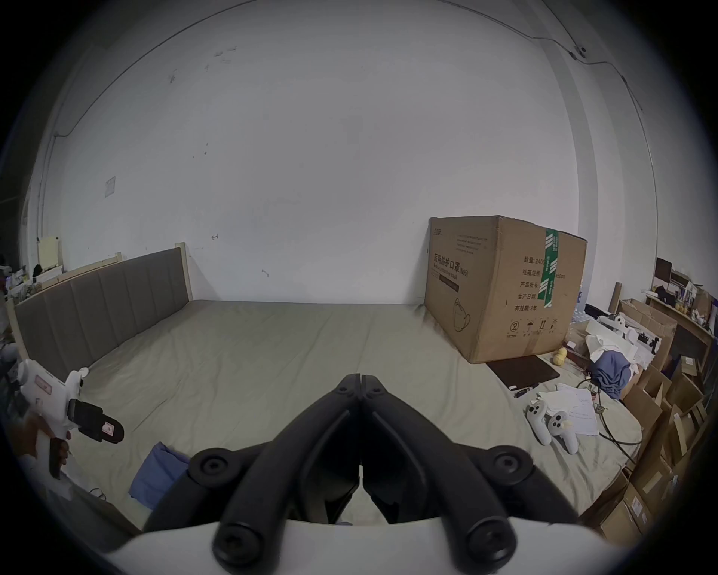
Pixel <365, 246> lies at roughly 113.5 cm from the camera.
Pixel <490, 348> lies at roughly 63.3 cm from the camera.
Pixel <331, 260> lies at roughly 115.0 cm from the camera.
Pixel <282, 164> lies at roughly 98.8 cm from the camera.
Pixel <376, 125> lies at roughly 93.7 cm from the camera.
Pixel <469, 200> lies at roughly 106.0 cm from the camera.
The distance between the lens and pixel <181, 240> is 106.8 cm.
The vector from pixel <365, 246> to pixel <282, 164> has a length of 65.5 cm.
